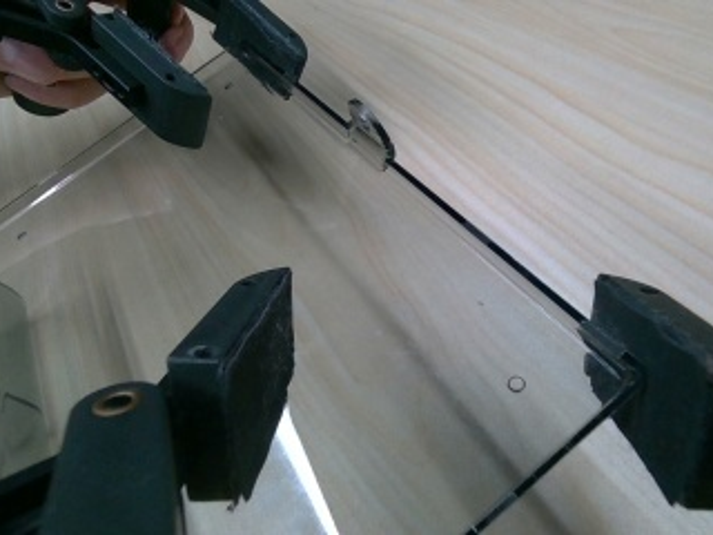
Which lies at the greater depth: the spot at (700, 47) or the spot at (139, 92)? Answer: the spot at (700, 47)
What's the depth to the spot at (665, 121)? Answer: ~179 millimeters
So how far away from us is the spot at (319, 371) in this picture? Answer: ~162 millimeters
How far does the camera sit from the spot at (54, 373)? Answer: ~197 millimeters
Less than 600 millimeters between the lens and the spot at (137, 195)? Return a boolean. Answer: true
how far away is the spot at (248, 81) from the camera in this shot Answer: ~287 millimeters
